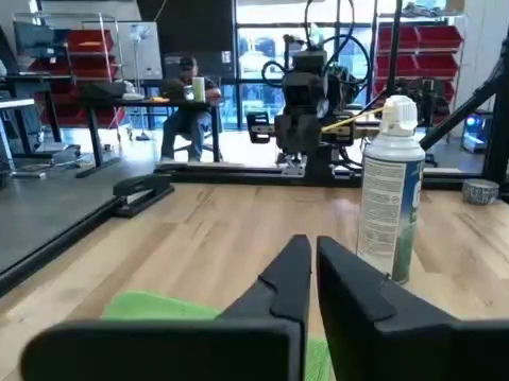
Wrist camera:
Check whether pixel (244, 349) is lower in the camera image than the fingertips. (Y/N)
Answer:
Y
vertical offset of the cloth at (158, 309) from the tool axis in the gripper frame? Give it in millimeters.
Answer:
Down 166 millimetres
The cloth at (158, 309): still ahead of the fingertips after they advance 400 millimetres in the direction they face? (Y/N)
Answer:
N
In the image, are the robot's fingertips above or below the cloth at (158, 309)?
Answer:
Above
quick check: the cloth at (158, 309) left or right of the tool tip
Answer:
Left
